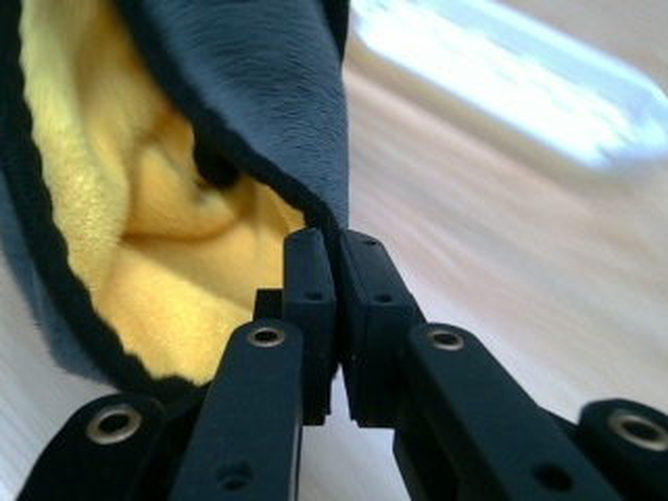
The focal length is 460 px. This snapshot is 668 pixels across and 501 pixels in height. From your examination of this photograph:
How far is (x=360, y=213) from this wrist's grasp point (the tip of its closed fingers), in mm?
76

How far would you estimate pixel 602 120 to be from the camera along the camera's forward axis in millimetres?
230

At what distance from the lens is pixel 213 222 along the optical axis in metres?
0.160

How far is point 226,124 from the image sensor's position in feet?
0.456

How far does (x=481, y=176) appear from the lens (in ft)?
0.691

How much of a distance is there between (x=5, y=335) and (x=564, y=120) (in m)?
0.247

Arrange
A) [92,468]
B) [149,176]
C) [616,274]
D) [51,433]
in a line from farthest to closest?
1. [616,274]
2. [149,176]
3. [51,433]
4. [92,468]

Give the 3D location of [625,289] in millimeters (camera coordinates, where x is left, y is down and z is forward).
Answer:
(-114, 15, 189)

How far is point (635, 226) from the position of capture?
0.692 ft

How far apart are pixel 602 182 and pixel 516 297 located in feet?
0.278

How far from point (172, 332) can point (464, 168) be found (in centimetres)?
14.8

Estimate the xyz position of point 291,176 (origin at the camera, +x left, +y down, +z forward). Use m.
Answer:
(0.012, -0.020, 0.124)

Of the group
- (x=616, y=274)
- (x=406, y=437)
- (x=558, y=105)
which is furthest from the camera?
(x=558, y=105)

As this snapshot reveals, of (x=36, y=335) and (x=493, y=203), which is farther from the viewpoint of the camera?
(x=493, y=203)

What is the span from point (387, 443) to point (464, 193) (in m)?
0.113

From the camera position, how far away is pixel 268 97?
0.141 metres

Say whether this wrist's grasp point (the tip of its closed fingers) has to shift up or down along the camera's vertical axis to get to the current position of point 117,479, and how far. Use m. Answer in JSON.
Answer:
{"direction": "down", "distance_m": 0.019}

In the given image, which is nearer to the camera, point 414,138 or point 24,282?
point 24,282

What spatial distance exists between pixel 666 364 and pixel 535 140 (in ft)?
0.339

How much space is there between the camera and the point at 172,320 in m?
0.130

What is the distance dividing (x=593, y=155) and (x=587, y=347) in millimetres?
87

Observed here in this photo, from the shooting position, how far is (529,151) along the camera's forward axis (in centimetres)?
21.9

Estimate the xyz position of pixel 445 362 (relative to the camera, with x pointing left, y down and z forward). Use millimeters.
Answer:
(-16, 16, 67)

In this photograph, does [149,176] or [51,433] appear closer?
[51,433]

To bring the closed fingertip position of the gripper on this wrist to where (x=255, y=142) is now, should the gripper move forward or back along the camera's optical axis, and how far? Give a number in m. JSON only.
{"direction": "forward", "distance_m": 0.026}

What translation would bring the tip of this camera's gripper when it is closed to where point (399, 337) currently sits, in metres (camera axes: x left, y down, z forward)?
(-0.013, 0.008, -0.035)

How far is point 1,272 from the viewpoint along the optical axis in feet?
0.463
